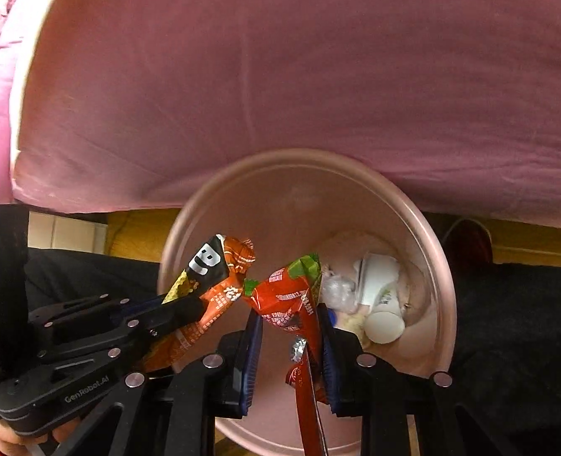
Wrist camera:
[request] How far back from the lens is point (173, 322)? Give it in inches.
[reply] about 4.5 in
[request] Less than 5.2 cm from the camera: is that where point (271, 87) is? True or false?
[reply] false
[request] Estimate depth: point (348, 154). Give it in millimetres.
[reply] about 124 mm
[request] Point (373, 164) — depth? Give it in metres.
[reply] about 0.128 m
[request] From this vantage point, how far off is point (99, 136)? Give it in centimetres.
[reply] about 12.6 cm
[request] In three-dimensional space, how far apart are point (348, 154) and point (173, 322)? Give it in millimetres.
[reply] about 122 mm
